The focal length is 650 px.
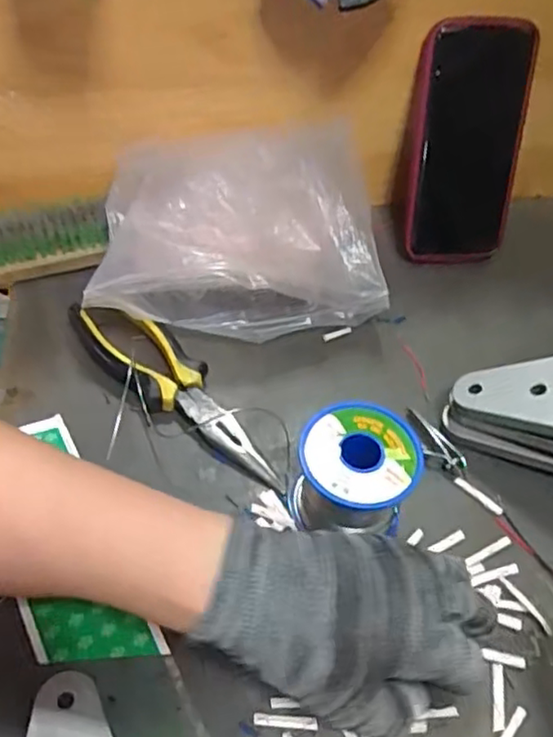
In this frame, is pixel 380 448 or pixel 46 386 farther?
pixel 46 386

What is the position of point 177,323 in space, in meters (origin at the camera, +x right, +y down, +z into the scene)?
(-0.069, -0.031, 0.458)

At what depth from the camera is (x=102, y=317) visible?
438 millimetres

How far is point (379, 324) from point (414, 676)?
0.27 meters

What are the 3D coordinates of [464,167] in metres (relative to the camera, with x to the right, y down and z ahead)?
(0.153, -0.162, 0.542)

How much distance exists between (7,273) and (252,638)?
1.132ft

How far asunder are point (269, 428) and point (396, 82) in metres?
0.28

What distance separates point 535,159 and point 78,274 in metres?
0.40

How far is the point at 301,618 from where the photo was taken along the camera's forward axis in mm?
268

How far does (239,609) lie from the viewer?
269mm

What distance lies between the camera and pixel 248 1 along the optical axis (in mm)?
437

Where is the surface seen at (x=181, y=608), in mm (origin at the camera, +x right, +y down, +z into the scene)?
(-40, 101, 270)

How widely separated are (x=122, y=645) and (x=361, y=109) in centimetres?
41.4

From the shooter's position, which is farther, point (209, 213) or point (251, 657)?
point (209, 213)

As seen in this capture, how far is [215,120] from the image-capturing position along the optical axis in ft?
1.63

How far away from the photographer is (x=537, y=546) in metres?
0.39

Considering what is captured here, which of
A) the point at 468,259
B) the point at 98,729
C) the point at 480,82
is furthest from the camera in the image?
the point at 468,259

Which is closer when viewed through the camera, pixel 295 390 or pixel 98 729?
pixel 98 729

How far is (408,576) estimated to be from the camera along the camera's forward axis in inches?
10.86

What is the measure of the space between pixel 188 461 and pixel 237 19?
0.29 metres

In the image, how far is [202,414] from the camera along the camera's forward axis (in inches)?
16.55

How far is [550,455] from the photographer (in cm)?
39.9

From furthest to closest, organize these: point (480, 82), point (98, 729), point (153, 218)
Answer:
point (480, 82) → point (153, 218) → point (98, 729)
